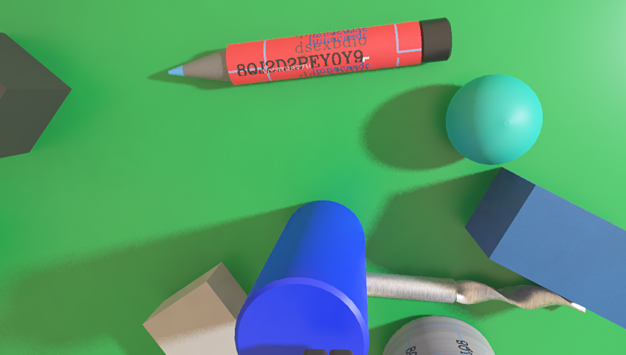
- Can you see whether the block at <553, 244> or the cylinder at <309, 288> is farther from the camera?
- the block
- If I'm looking through this camera, how far away is the ball at <494, 119>?
- about 6.2 in
- what is distance of the point at <445, 69> to the camera
- about 7.5 in
